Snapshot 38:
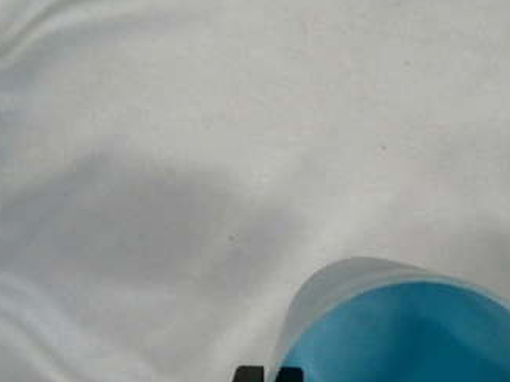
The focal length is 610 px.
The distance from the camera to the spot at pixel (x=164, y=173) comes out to 35 cm.
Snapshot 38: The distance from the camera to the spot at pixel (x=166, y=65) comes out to 34 cm.
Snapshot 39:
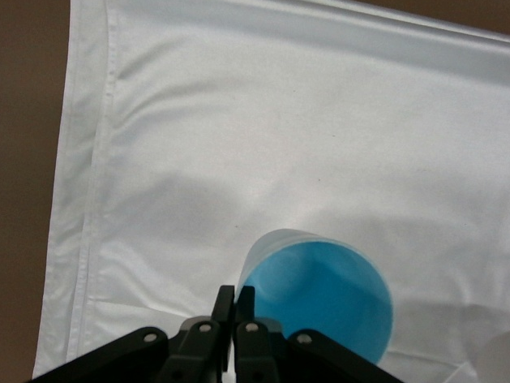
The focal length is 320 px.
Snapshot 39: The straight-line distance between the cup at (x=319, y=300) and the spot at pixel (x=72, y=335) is 33 cm.
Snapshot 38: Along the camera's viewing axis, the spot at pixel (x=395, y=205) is 34 cm out.
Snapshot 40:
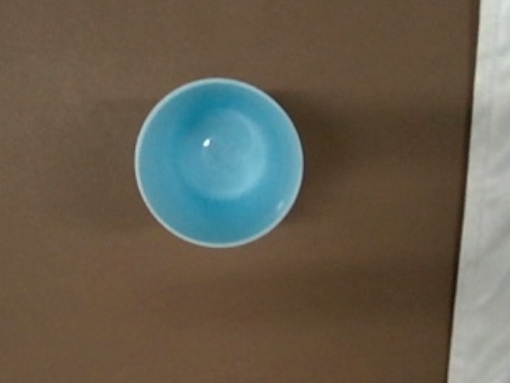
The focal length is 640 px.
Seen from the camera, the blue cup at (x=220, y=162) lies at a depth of 37 cm.
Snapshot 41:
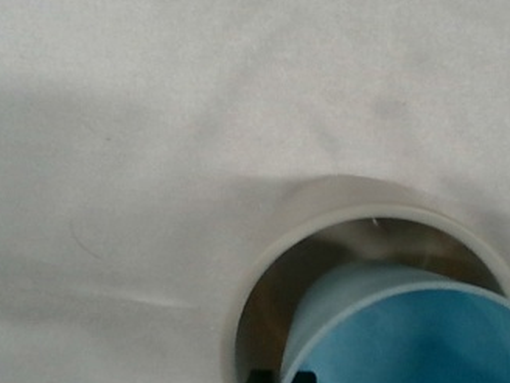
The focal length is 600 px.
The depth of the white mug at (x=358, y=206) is 24 cm.
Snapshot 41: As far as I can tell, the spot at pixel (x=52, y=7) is 25 cm from the camera.
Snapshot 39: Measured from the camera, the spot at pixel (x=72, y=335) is 38 cm away.
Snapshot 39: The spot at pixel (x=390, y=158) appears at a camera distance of 32 cm.
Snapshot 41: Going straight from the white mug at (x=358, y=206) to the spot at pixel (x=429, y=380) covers 7 cm.
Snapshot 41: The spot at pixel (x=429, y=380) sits 22 cm from the camera.
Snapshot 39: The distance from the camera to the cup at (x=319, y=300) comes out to 22 cm.
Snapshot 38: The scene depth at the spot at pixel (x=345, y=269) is 29 cm.
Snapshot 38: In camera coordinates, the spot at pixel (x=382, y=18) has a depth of 32 cm.
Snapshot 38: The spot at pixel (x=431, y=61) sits 32 cm from the camera.
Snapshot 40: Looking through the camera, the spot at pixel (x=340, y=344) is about 39 cm away.
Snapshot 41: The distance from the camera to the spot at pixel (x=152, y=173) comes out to 26 cm.
